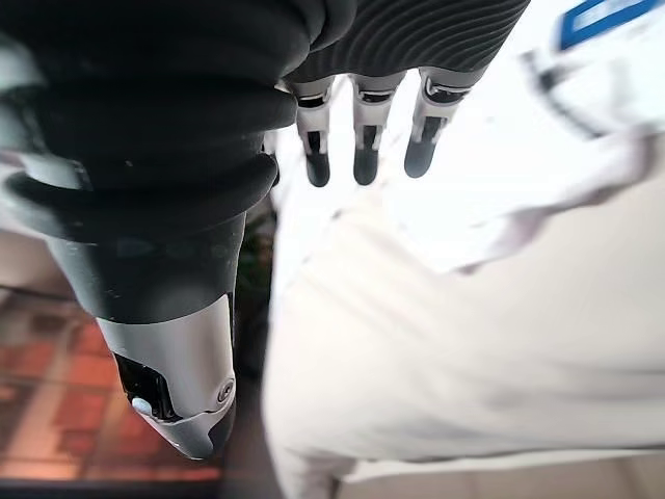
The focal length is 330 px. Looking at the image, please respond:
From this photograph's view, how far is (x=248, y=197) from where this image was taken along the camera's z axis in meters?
0.067

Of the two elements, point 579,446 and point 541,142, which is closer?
point 541,142

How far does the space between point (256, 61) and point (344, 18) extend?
23 millimetres

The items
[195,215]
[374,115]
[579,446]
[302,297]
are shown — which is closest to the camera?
[195,215]

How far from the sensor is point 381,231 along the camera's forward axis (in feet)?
1.667

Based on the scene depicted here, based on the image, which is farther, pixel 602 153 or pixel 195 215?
pixel 602 153

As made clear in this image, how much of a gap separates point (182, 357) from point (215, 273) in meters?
0.022

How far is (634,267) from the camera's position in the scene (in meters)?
0.265

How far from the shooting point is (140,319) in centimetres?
6.7

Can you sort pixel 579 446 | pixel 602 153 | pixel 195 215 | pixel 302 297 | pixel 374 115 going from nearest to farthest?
pixel 195 215, pixel 374 115, pixel 602 153, pixel 579 446, pixel 302 297

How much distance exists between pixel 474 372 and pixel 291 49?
15.90 inches

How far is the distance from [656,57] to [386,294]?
0.347 metres

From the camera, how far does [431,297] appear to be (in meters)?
0.410

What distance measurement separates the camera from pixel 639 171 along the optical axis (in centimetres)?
25.7

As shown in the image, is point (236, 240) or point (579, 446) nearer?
point (236, 240)

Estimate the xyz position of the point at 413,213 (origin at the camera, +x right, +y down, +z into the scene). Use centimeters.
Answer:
(11.7, -6.3, 40.7)

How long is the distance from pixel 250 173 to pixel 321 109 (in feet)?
0.268

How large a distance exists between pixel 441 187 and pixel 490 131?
0.070 meters

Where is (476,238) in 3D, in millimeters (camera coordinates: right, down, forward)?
(169, -27, 353)

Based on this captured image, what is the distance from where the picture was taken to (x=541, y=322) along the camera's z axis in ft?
1.047

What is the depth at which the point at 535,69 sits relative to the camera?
315 mm

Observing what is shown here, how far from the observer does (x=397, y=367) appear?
0.454 meters

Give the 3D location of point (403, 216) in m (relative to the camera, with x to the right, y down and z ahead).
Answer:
(0.111, -0.062, 0.428)
